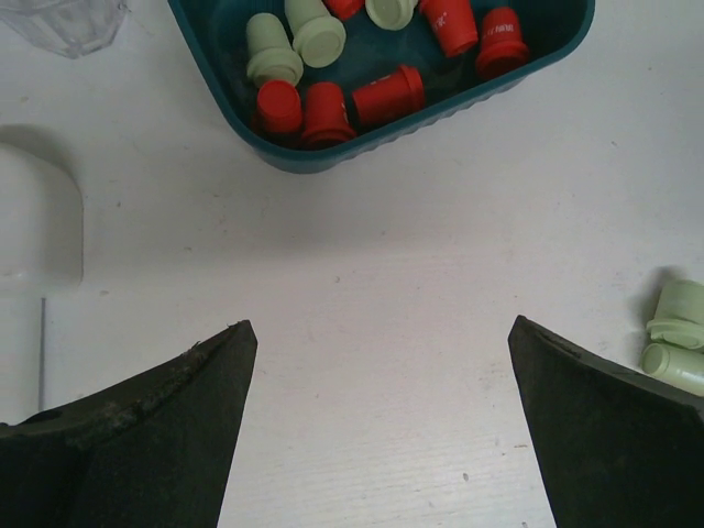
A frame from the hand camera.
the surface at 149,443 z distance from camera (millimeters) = 78
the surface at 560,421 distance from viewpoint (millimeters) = 103
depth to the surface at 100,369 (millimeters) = 267
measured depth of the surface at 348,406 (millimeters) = 284
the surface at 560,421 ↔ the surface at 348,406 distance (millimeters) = 197
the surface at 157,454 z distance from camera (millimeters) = 81
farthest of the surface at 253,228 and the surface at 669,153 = surface at 669,153
